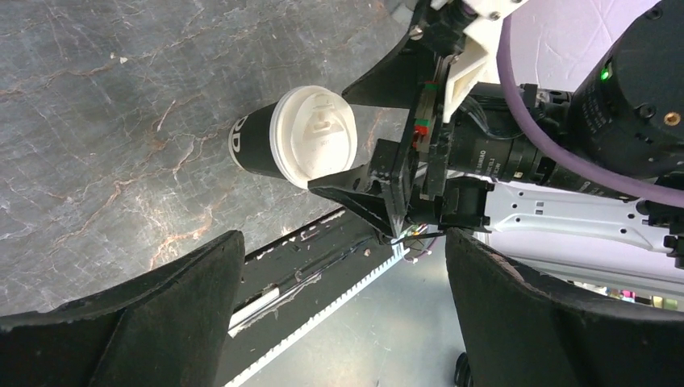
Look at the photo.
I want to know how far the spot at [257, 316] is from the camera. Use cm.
39.2cm
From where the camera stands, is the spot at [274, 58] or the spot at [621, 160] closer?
the spot at [621, 160]
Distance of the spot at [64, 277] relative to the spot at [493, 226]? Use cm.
46.0cm
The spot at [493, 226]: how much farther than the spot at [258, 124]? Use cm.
16.0cm
